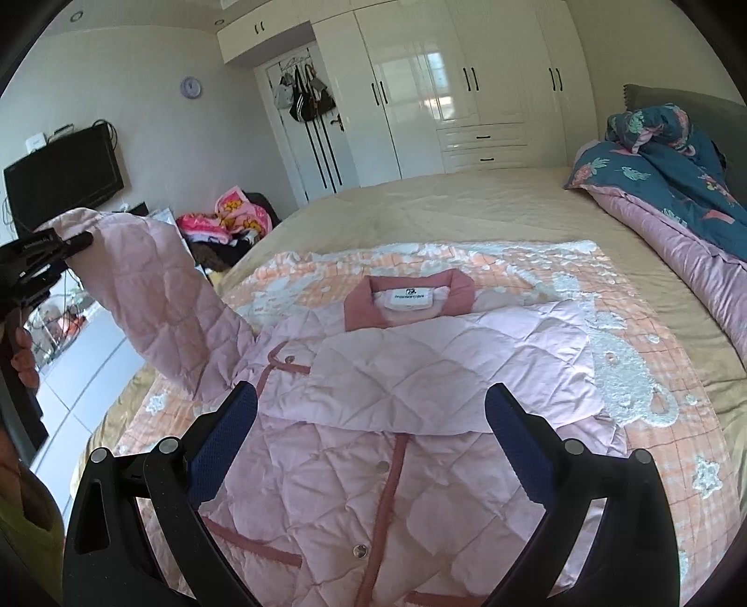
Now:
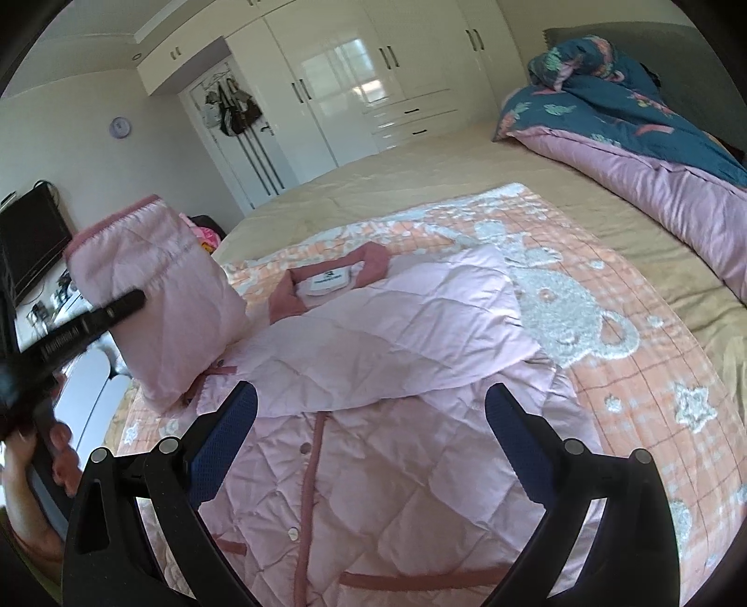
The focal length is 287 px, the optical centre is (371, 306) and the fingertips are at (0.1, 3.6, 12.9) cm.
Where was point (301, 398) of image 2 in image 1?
[388, 416]
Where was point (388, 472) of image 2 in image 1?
[470, 501]
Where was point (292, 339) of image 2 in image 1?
[377, 352]
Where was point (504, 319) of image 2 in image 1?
[585, 377]
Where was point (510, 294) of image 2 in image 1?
[589, 354]
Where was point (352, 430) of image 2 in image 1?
[436, 457]
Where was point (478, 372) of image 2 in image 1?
[560, 421]
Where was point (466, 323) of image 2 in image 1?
[555, 375]
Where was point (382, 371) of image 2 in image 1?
[477, 406]
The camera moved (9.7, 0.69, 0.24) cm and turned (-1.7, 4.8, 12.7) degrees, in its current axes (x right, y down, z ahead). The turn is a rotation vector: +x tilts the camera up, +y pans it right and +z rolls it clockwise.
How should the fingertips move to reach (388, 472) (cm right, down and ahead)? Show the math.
Same point in image 1: (470, 501)
Lens distortion: too large to triangulate
Depth ≈ 22.5 cm
Right of the camera ≈ 1.4 cm
Down from the camera ≈ 14.8 cm
From the fingertips = (right, down, depth) − fingertips = (1.4, 14.8, 22.5) − (0.1, 3.6, 12.9) = (1.3, 11.2, 9.6) cm
Between the fingers? no
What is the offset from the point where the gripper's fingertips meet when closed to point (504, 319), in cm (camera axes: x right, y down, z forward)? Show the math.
Same point in image 1: (585, 377)
Lens distortion: too large to triangulate
Depth ≈ 27.9 cm
Right of the camera ≈ 14.0 cm
Down from the camera ≈ 1.4 cm
From the fingertips = (right, down, depth) − fingertips = (14.0, 1.4, 27.9) − (0.1, 3.6, 12.9) = (13.9, -2.2, 15.0) cm
Between the fingers? no
